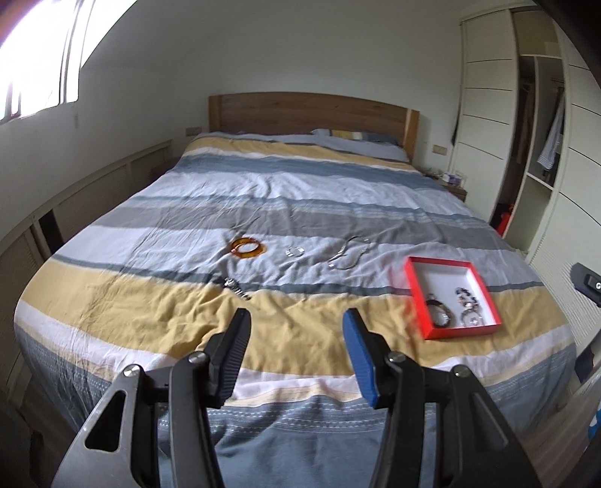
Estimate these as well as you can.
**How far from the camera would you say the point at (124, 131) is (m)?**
1.16 m.

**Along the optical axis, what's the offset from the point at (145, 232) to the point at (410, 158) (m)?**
1.23 m.

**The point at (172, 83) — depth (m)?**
1.49 m.

